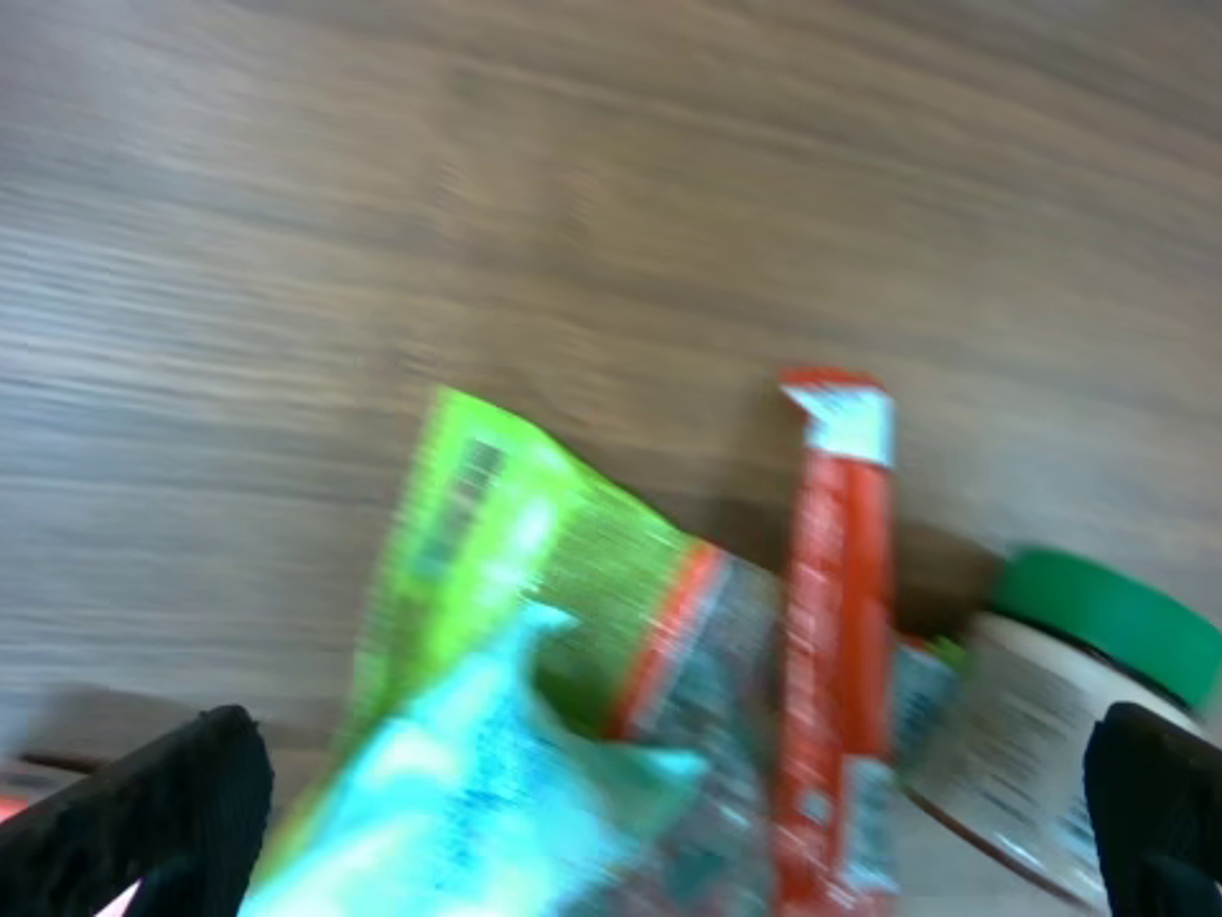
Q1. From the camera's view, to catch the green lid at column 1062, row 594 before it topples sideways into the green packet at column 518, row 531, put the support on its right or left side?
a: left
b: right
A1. a

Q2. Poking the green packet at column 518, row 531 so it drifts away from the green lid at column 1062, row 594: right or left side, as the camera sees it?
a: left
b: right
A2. b

